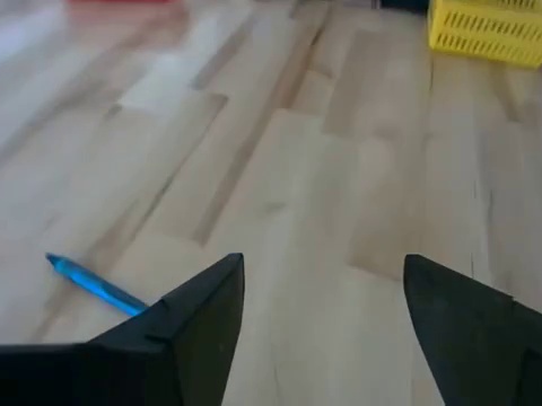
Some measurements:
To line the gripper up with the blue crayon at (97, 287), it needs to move 116 millimetres left.
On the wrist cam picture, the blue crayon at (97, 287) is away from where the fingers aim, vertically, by 53 millimetres down.
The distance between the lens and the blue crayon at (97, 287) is 197 millimetres.
